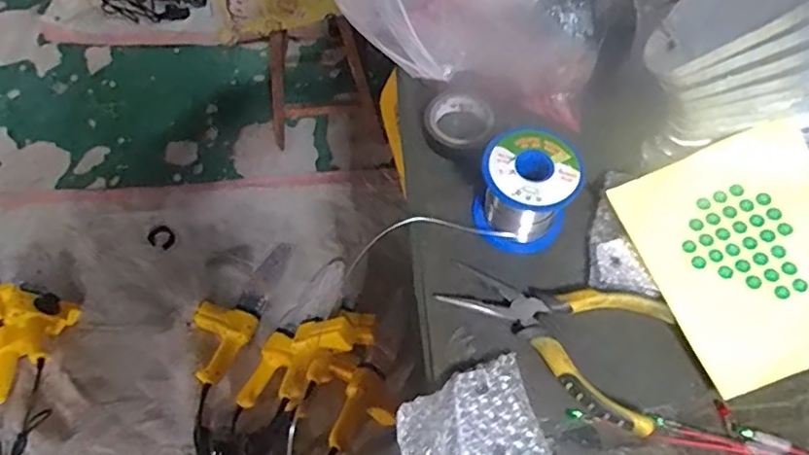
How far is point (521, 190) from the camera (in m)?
0.359
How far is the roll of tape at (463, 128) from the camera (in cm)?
44.9
